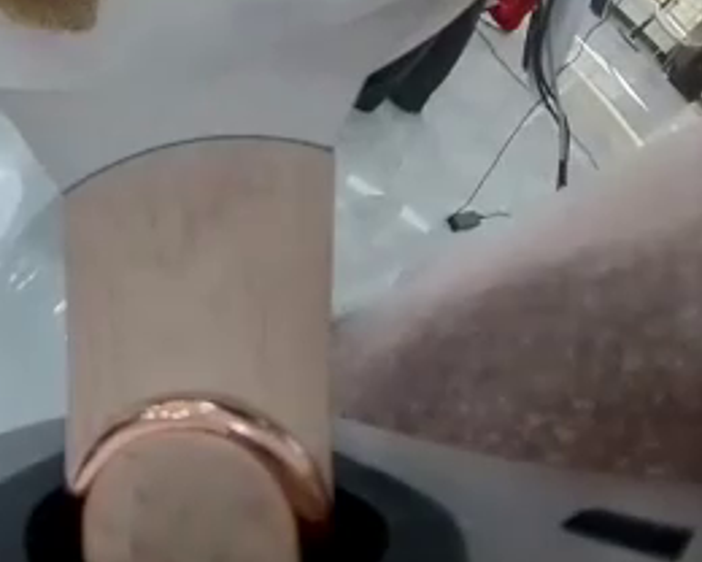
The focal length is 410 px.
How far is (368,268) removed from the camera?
120.5cm

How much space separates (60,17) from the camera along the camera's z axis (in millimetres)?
89

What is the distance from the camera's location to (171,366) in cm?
6.3

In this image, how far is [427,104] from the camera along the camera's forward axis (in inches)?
63.83

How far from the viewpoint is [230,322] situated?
0.219 feet
